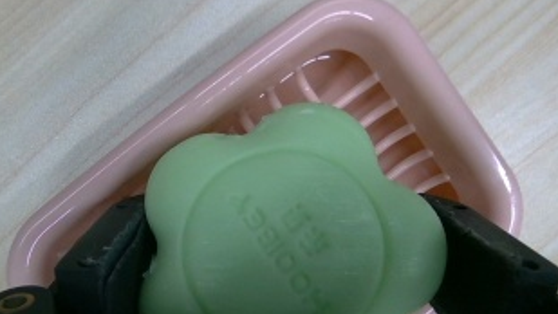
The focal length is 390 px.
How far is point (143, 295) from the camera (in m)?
0.07
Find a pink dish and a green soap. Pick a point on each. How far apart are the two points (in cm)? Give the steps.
Pink dish: pixel (345, 56), depth ≈ 11.4 cm
Green soap: pixel (300, 258), depth ≈ 7.0 cm
Offset in the image plane ≈ 5.5 cm
Depth offset = 11.4 − 7.0 = 4.4 cm
Total distance = √(offset in the image plane² + depth offset²) = √(5.5² + 4.4²) = 7.0 cm
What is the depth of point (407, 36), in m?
0.10
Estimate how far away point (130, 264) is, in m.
0.07
